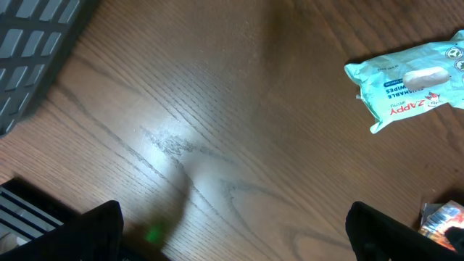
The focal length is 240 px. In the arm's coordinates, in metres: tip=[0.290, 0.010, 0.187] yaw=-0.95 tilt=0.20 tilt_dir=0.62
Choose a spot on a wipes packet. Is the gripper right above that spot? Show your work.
Wipes packet: at (409, 80)
Going straight down, the gripper lands at: (233, 117)
Gap right in the image: about 0.180 m
Gap up in the image: about 0.049 m
Image right, in the arm's axes = (cos(yaw), sin(yaw)) = (cos(-0.95), sin(-0.95)) = (0.582, -0.813)
Image up, in the arm's axes = (-sin(yaw), cos(yaw)) = (0.813, 0.582)
Move = gap right * image right + gap up * image up = 0.180 * (0.582, -0.813) + 0.049 * (0.813, 0.582) = (0.145, -0.118) m
Target = tip + move = (0.290, 0.010) + (0.145, -0.118) = (0.435, -0.108) m
Distance to move = sqrt(0.145^2 + (-0.118)^2) = 0.187 m
Lined up (within 0.02 m)? 0.187 >= 0.02, so no
